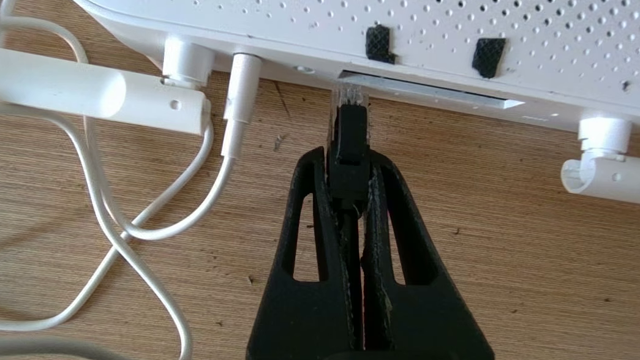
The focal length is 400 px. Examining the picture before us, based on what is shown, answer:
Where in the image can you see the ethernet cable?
(351, 138)

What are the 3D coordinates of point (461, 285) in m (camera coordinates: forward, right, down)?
(0.172, 0.060, 0.045)

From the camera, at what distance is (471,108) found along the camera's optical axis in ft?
0.52

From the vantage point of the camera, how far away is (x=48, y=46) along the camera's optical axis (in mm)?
151

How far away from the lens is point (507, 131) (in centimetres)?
17.4

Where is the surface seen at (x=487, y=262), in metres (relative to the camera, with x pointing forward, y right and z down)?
(0.173, 0.072, 0.036)

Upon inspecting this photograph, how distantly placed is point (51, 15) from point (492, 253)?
202 millimetres

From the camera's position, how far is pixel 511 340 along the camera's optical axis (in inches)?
6.85

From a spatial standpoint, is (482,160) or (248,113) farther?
(482,160)

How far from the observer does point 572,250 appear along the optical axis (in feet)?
0.58

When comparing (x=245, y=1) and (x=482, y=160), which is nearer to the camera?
(x=245, y=1)

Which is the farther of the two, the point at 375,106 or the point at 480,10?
the point at 375,106

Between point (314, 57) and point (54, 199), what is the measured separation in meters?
0.11

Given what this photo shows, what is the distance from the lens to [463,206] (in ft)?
0.56

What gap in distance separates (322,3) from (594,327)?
17.9 centimetres

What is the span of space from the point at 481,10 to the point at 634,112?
63mm

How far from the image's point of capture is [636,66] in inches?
5.25

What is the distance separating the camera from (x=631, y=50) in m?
0.13
